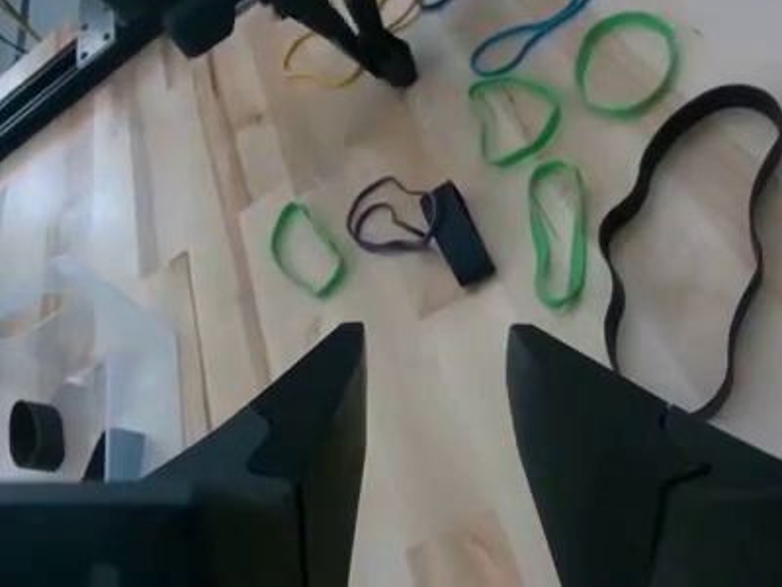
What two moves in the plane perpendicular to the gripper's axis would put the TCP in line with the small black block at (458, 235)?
right by 2.7 cm / down by 4.7 cm
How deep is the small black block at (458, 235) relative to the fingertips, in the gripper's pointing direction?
19.4 cm
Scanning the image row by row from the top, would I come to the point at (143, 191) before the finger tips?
yes
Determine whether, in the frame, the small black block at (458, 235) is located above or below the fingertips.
above
